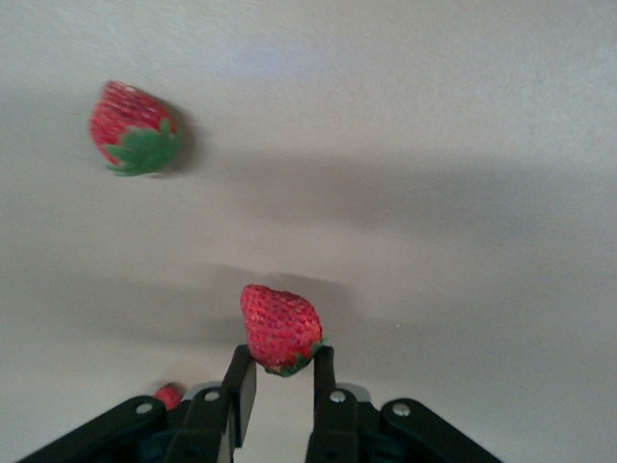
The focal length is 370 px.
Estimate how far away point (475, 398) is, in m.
0.204
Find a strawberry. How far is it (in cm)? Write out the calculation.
Position in the image: (281, 330)
Opposite edges: (276, 290), (292, 375)
Apparent span = √((292 - 276)² + (375 - 290)²) = 86 px
Real span ≈ 3.7 cm
Depth = focal length · real span / apparent span = 370 · 3.7 / 86 = 15.9 cm
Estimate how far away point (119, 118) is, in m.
0.134
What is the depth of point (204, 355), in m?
0.195
